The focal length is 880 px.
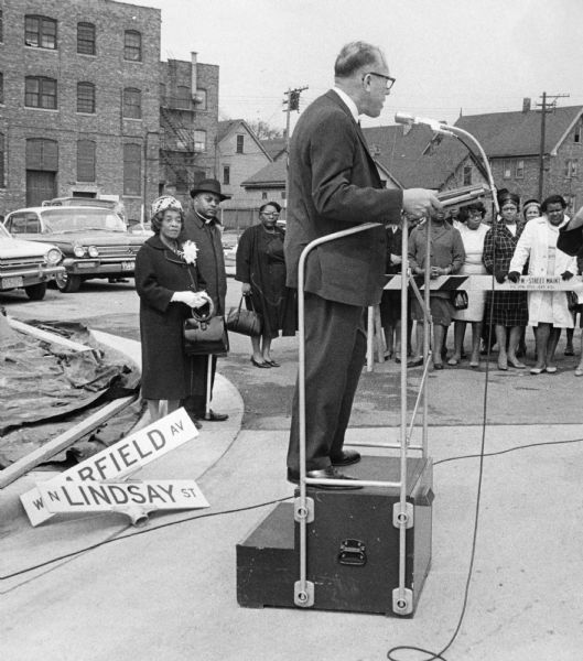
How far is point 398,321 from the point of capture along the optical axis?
409 inches

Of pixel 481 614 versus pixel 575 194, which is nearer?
pixel 481 614

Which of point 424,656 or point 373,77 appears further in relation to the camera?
point 373,77

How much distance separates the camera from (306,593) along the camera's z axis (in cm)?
354

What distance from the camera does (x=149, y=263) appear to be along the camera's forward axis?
250 inches

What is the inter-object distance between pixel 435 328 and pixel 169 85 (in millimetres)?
52442

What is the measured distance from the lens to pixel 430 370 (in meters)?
9.65

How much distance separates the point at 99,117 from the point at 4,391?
46005mm

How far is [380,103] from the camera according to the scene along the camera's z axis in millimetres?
3990

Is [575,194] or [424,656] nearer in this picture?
[424,656]

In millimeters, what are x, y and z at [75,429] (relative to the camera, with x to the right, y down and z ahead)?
(-1422, 649, 5820)

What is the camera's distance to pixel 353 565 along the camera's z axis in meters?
3.51

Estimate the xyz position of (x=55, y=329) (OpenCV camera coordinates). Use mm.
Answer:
(-2915, -7, 10930)

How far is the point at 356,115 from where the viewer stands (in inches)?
156

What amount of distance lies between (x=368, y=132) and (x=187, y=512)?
9.68 m

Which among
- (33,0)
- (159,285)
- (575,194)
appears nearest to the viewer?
(159,285)

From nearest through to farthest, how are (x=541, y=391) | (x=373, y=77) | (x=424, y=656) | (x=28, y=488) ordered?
(x=424, y=656) → (x=373, y=77) → (x=28, y=488) → (x=541, y=391)

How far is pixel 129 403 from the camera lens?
697 centimetres

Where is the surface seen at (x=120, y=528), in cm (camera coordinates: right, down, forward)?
(-90, 104, 464)

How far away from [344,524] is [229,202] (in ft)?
235

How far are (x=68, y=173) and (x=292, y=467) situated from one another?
4889cm

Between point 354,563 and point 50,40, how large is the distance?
50.5 m

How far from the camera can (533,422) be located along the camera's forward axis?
6.97 meters
